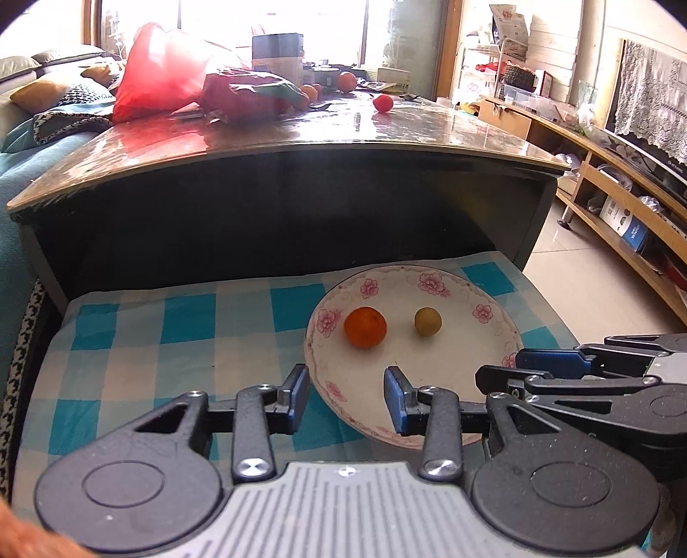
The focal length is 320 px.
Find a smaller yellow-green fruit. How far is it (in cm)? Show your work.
Position in the image: (427, 322)
Endpoints: (428, 307), (428, 337)
Size in the image = 337 - 307 = 30 px
True size ≈ 2.6 cm
Depth = focal length × true size / size in the image = 320 × 2.6 / 30 = 27.7 cm
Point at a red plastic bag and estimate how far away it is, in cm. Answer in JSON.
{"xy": [159, 69], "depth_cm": 37.8}
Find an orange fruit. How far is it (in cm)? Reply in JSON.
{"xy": [365, 327], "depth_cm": 25.6}
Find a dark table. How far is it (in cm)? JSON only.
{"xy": [326, 137], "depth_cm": 24.7}
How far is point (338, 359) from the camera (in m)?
0.253
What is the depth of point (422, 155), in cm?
26.9
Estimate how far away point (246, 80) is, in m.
0.265
